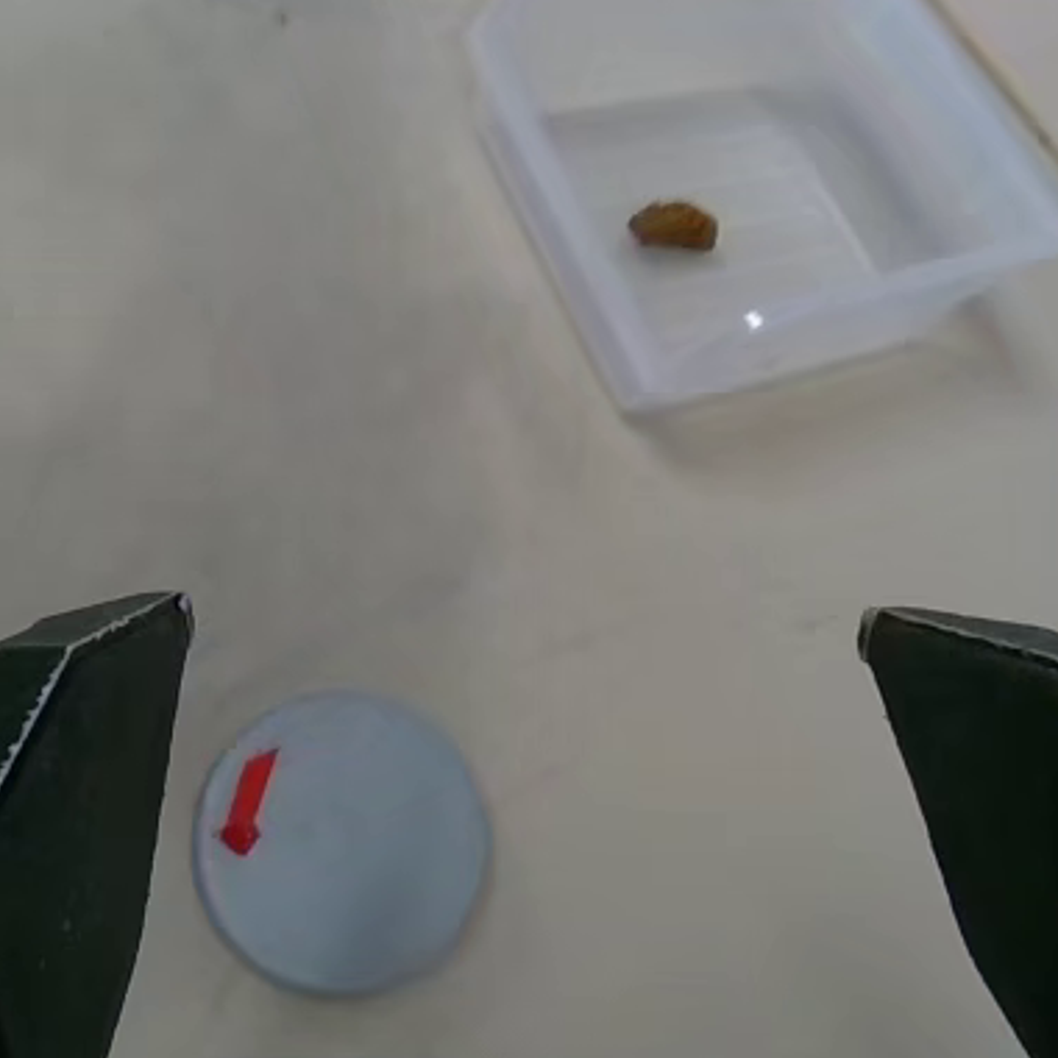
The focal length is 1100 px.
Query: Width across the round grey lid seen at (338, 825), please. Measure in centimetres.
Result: Somewhere near 5.0 cm.
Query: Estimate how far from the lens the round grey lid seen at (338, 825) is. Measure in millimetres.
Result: That's 185 mm.
